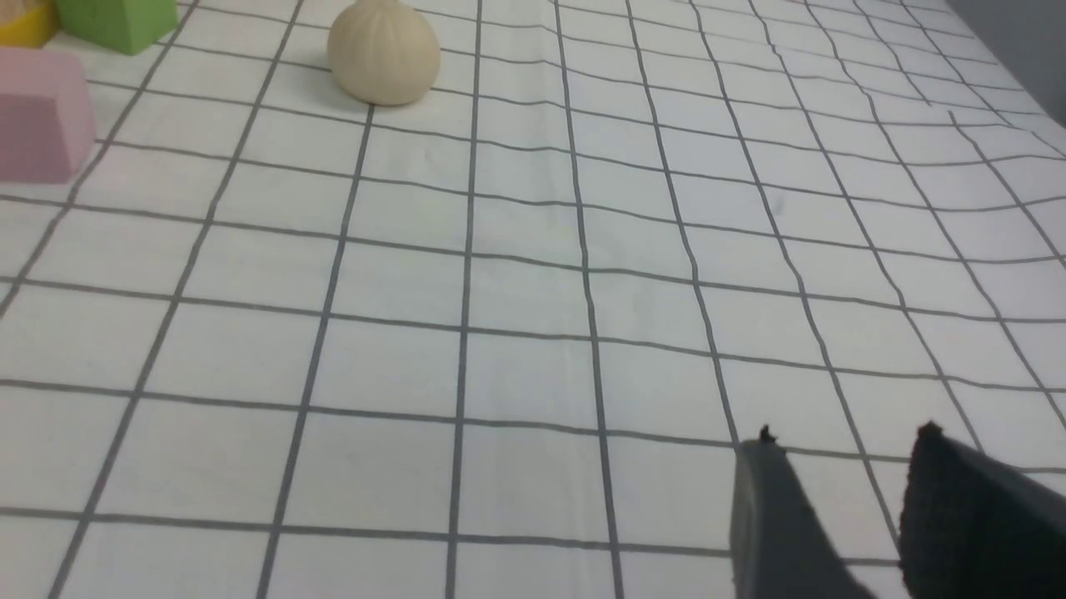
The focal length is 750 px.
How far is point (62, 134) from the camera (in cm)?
27.0
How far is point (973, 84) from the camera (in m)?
0.510
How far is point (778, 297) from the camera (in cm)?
31.9
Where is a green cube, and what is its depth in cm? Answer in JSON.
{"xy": [123, 26], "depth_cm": 33.8}
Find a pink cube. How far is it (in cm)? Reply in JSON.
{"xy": [46, 109], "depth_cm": 26.1}
